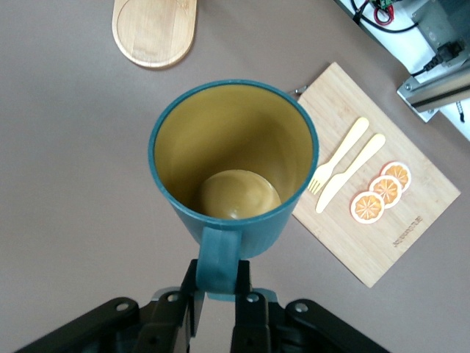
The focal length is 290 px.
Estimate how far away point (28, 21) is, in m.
0.478
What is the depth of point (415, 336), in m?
0.529
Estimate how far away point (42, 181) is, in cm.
48.6
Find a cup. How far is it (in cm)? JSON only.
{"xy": [235, 169], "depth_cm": 22.1}
